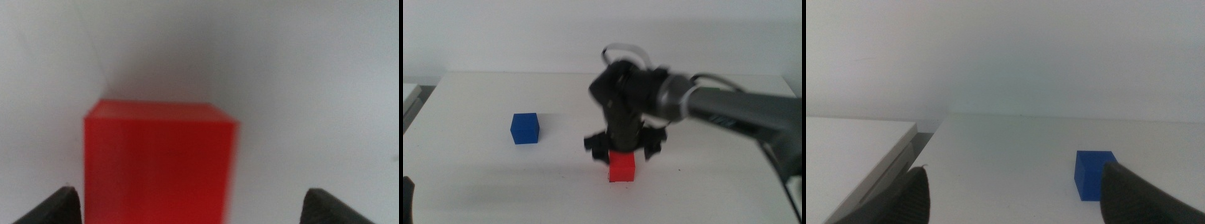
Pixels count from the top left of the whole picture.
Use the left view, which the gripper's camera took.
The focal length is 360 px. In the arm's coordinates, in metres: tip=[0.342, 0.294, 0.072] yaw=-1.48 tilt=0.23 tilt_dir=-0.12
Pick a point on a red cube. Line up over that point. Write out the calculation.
Red cube: pixel (159, 181)
Spot straight below the gripper: (184, 202)
Error right in the image ≈ -0.010 m
Error up in the image ≈ 0.008 m
Image right, in the arm's axes = (cos(yaw), sin(yaw)) = (cos(-1.48), sin(-1.48)) = (0.091, -0.996)
Image up, in the arm's axes = (-sin(yaw), cos(yaw)) = (0.996, 0.091)
Move = error right × image right + error up × image up = -0.010 × (0.091, -0.996) + 0.008 × (0.996, 0.091) = (0.007, 0.011) m
Target = tip + move = (0.342, 0.294) + (0.007, 0.011) = (0.349, 0.305) m
Length of the move = √(0.007² + 0.011²) = 0.013 m
Lined up before the move (within 0.02 m)? 0.013 < 0.02, so yes
